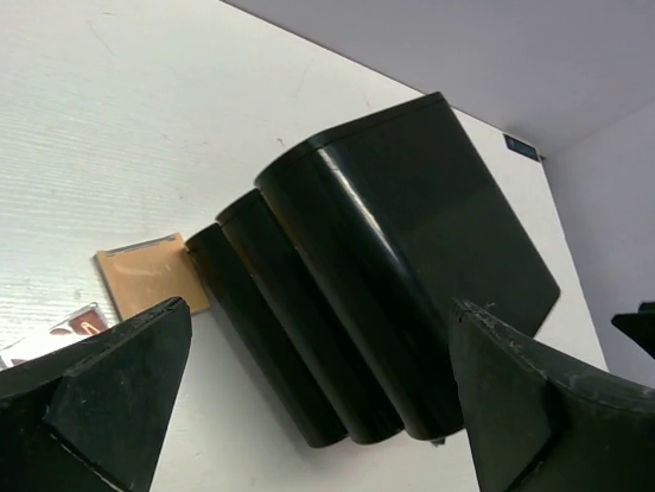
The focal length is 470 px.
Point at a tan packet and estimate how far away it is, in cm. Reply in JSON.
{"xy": [151, 275], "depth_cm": 35.7}
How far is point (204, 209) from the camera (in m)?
0.415
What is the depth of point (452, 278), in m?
0.290
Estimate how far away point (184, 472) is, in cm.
33.0
